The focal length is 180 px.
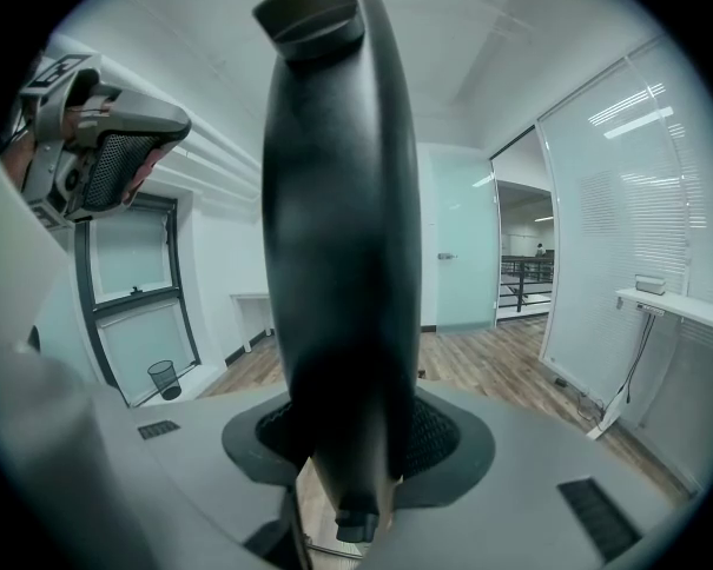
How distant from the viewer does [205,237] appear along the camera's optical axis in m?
1.38

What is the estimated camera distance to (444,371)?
1.41 meters

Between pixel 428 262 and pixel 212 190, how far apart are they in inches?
101.96

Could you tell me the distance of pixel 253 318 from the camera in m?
2.19

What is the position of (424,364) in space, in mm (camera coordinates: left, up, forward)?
(-652, -757, 1554)

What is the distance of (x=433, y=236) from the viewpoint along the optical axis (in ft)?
6.63

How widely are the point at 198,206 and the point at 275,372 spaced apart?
1761mm

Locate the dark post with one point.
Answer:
(332, 257)

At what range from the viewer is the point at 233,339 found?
178.2 centimetres

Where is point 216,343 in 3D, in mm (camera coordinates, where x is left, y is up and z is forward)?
(1398, -577, 1458)

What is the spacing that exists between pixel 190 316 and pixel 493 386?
2.78 metres

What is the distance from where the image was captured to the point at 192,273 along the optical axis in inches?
50.82

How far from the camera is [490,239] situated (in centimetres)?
194.4

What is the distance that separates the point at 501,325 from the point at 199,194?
3983 millimetres

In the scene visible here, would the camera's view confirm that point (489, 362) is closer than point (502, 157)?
Yes

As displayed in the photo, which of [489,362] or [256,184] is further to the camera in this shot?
[256,184]

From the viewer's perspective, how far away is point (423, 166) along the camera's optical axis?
1898mm

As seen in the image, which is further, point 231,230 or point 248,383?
point 231,230
